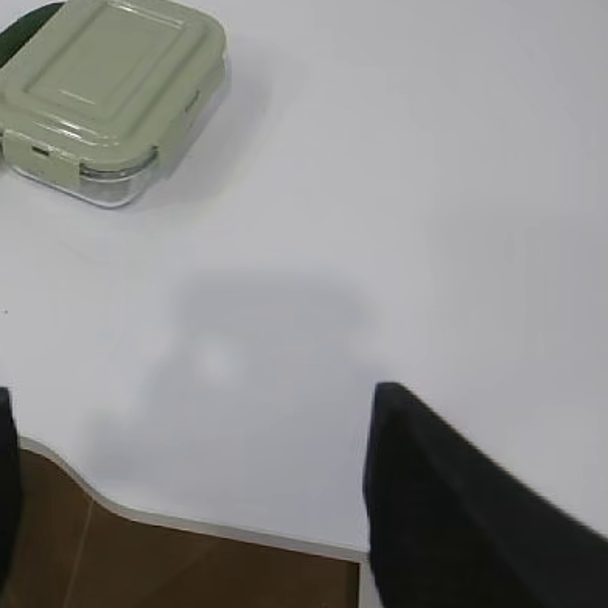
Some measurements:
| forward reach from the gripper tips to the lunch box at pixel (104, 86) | 32 cm. |
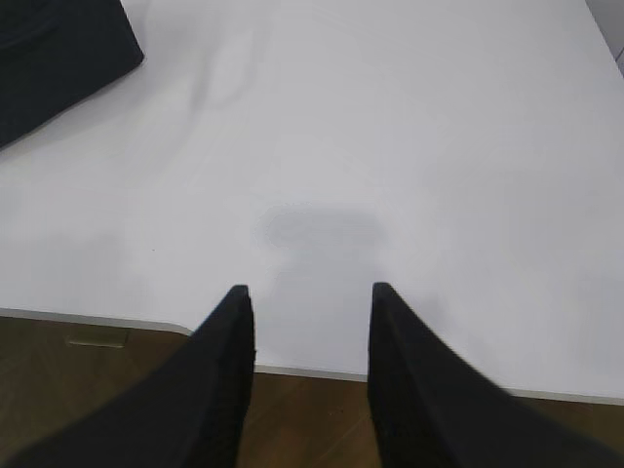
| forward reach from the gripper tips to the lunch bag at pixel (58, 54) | 35 cm. |
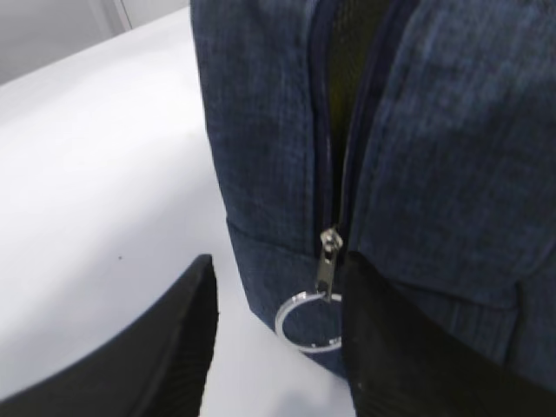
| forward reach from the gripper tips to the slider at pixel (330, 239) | 2 cm. |
